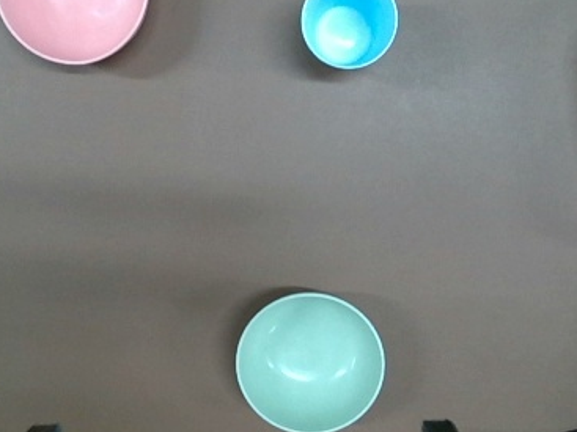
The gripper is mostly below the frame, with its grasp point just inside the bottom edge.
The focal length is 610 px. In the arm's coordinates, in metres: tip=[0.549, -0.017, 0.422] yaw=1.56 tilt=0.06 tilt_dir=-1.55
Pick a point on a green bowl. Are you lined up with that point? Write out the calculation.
Green bowl: pixel (310, 362)
Going straight down, the gripper lands at: (296, 218)
Offset right in the picture ≈ 0.013 m
Offset up in the picture ≈ -0.144 m
Picture right, in the arm's axes = (cos(yaw), sin(yaw)) = (cos(1.56), sin(1.56)) = (0.011, 1.000)
Picture up, in the arm's axes = (-sin(yaw), cos(yaw)) = (-1.000, 0.011)
Move = offset right * picture right + offset up * picture up = 0.013 * (0.011, 1.000) + (-0.144) * (-1.000, 0.011) = (0.144, 0.011) m
Target = tip + move = (0.549, -0.017) + (0.144, 0.011) = (0.693, -0.006) m
Length of the move = sqrt(0.144^2 + 0.011^2) = 0.144 m
Lined up (within 0.02 m)? 0.144 >= 0.02, so no
